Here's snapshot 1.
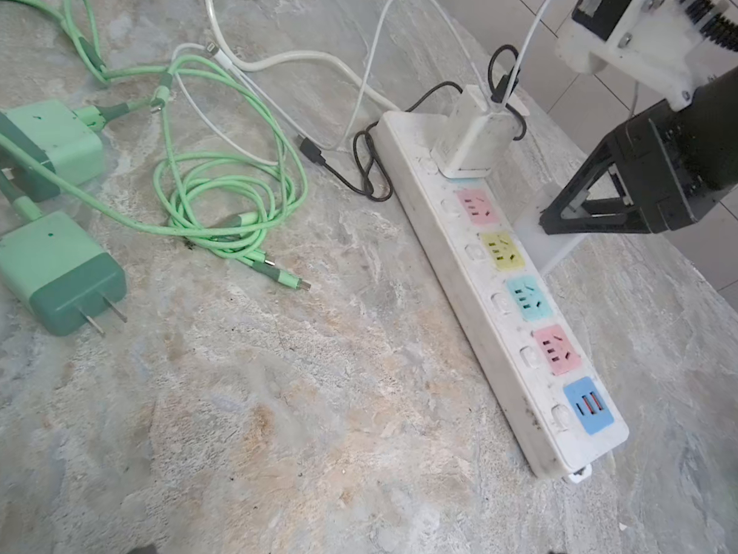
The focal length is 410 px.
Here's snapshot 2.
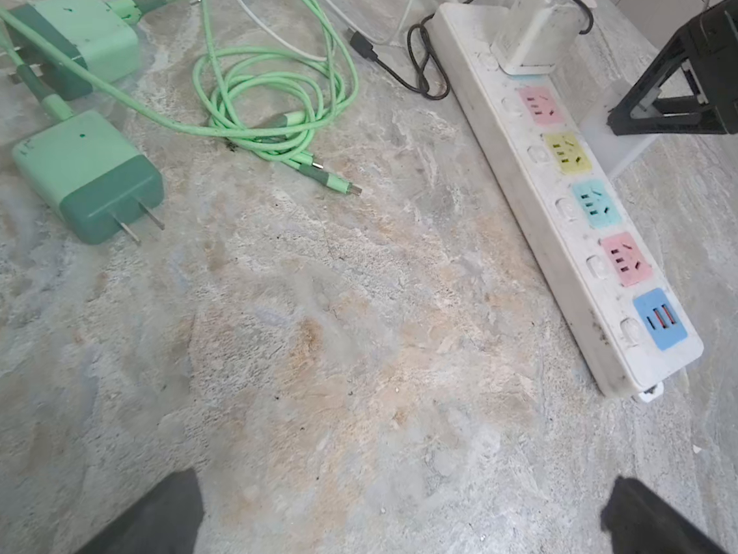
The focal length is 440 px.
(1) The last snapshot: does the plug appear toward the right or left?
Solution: Left
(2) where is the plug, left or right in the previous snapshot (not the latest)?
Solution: Left
